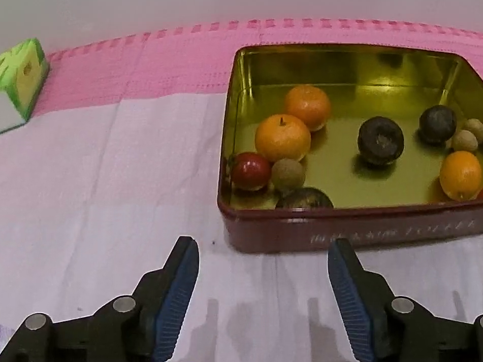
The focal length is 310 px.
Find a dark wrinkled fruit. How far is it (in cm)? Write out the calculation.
Pixel: (380, 142)
Edge pixels: (380, 116), (380, 166)
Size in pixels = 166 - 116 = 50 px
Real size: about 3.9 cm
Depth = focal length * real size / size in pixels = 310 * 3.9 / 50 = 24.2 cm
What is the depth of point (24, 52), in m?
0.317
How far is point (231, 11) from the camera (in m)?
0.397
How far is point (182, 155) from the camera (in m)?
0.260
